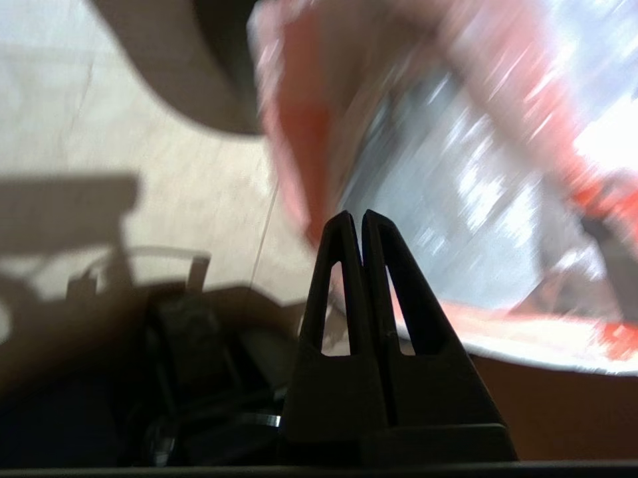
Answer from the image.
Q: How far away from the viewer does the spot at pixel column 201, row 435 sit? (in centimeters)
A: Close to 39 cm.
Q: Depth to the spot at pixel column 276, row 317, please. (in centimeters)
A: Roughly 69 cm from the viewpoint.
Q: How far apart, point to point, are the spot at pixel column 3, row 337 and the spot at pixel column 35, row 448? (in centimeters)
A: Just about 12 cm.
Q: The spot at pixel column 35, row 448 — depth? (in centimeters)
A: It's 42 cm away.
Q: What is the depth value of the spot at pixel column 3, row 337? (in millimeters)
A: It's 453 mm away.
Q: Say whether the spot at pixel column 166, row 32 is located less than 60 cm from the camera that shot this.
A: yep
